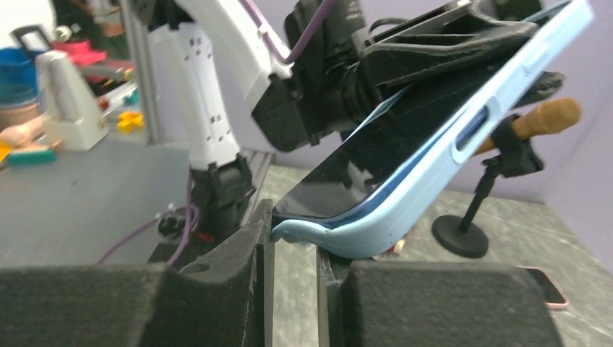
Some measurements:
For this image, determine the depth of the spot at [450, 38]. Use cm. 14.8 centimetres
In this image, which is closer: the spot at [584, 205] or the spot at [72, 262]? the spot at [72, 262]
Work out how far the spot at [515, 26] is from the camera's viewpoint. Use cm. 11.7 centimetres
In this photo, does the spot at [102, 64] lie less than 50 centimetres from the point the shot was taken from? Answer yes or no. no
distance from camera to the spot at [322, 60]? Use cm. 26.1 centimetres
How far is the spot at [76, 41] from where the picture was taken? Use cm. 114.0 centimetres
